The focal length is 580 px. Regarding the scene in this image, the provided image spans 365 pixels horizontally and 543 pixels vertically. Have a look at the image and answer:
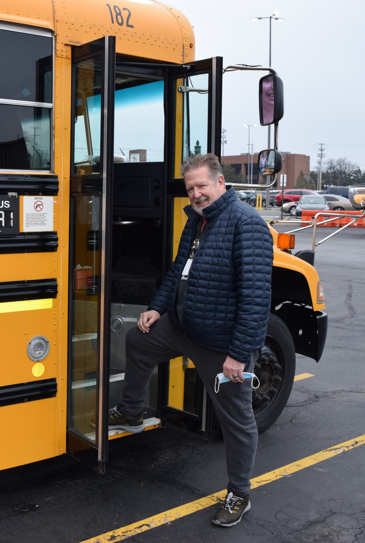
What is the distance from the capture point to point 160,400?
373 centimetres

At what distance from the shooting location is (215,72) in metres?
3.24

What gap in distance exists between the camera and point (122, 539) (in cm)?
277

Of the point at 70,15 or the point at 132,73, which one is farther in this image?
the point at 132,73

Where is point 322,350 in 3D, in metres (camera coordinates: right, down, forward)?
(1.07, 0.60, 4.39)

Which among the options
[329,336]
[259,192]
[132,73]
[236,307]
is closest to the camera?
[236,307]

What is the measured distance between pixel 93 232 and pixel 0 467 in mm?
1267

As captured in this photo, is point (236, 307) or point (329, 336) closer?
point (236, 307)

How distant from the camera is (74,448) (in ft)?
10.2

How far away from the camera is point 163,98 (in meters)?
3.59

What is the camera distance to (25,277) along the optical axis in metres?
2.86

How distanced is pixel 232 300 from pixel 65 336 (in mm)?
928

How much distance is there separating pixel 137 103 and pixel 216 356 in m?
1.73

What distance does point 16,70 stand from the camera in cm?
274

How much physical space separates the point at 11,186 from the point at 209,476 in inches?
79.5

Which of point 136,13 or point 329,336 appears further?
point 329,336

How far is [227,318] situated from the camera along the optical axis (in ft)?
9.23

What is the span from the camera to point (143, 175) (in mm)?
3732

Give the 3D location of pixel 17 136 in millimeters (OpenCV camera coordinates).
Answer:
(-798, -656, 2789)

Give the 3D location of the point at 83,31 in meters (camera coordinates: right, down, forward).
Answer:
(-0.51, -1.23, 2.95)

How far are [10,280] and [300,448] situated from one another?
229cm

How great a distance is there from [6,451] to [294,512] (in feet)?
5.08

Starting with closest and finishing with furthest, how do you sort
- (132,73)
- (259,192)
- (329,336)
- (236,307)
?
(236,307) → (132,73) → (329,336) → (259,192)
